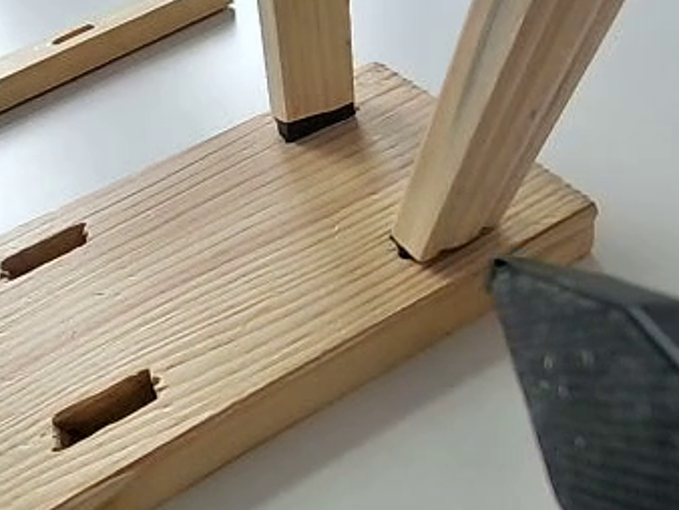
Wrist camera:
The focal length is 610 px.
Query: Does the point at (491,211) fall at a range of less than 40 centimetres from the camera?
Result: yes
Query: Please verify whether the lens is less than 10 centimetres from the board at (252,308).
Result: no
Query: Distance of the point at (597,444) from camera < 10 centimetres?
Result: yes
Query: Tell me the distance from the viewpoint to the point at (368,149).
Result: 25.8 centimetres
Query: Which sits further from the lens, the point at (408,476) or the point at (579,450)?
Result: the point at (408,476)
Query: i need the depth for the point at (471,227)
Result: 21.1 centimetres
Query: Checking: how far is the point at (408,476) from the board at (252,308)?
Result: 7.4 centimetres
